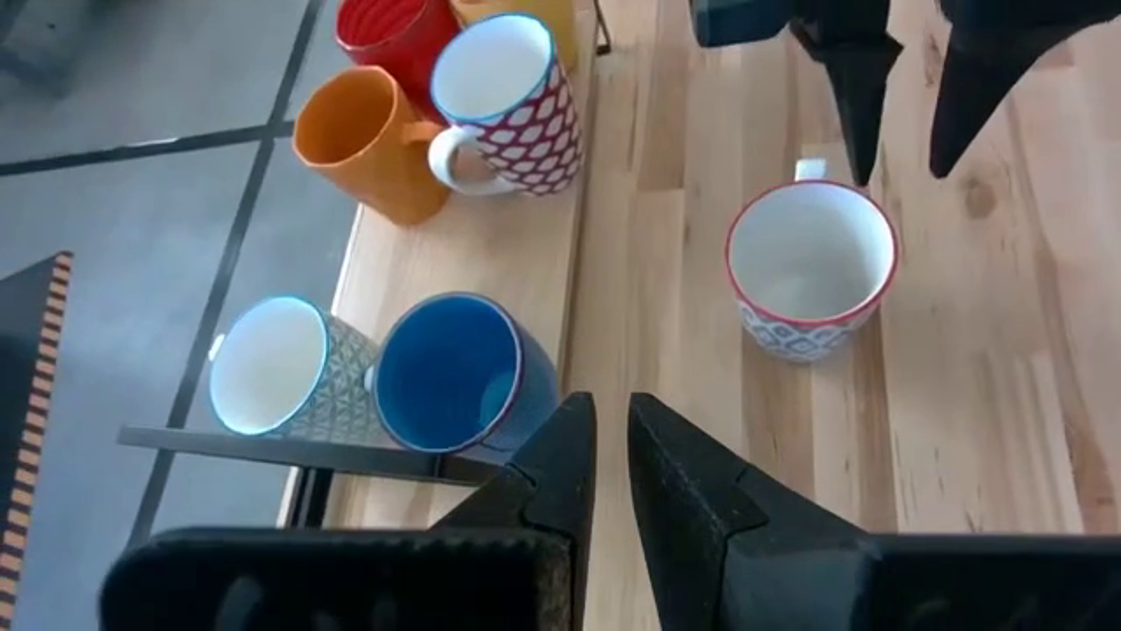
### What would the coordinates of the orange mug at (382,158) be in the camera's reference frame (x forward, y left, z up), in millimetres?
(387, 124, 111)

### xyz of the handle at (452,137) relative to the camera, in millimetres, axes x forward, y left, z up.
(355, 70, 115)

